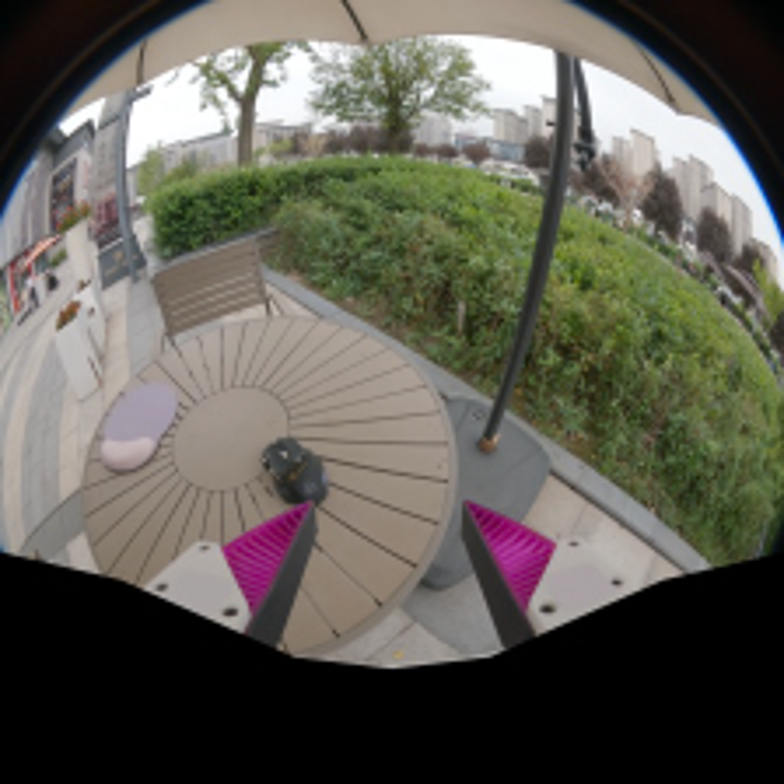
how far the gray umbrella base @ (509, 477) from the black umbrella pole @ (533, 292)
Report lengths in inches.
31.2 inches
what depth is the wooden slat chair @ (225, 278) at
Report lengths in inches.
42.8 inches
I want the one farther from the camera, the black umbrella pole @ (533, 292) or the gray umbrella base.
the gray umbrella base
